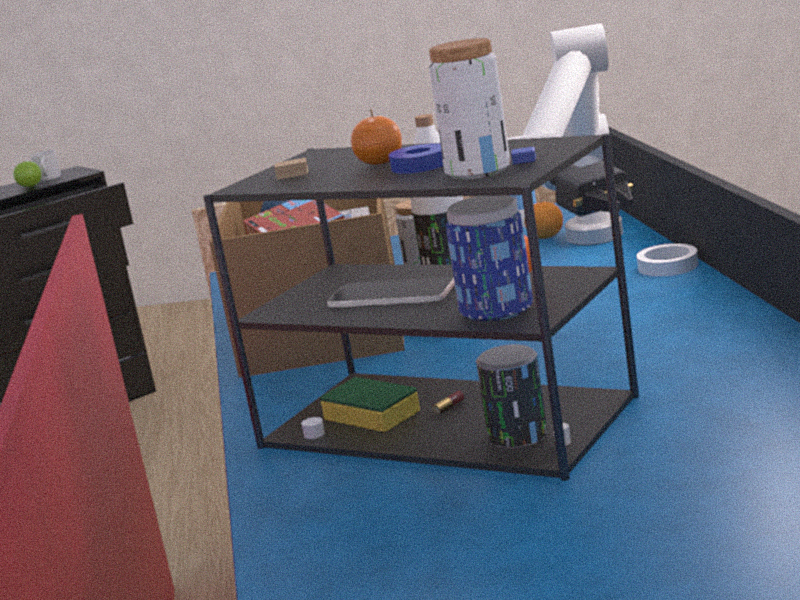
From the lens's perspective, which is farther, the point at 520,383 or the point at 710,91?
the point at 710,91

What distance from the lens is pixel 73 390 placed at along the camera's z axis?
1.94m

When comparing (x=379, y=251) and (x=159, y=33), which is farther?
(x=159, y=33)

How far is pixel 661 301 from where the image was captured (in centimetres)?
196.9

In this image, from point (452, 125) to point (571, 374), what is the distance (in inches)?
19.17

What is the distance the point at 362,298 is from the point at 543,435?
0.939ft

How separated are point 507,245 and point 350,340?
549 millimetres

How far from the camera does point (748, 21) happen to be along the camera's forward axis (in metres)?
4.24

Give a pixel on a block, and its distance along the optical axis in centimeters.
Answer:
(523, 155), 145.2 centimeters

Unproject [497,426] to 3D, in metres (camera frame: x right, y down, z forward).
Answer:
(0.117, 0.152, 1.524)

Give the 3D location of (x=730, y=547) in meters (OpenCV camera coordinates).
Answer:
(0.329, 0.246, 1.257)

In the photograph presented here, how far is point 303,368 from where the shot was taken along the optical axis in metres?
1.94

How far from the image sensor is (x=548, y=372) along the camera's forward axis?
1409 mm

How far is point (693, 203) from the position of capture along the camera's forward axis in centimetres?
210.9

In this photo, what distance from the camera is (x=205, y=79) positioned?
457.6 centimetres

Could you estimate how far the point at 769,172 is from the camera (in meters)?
4.39

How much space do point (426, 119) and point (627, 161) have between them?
520mm

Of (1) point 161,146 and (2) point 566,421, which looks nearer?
(2) point 566,421

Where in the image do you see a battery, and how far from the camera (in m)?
(448, 402), 1.671 m
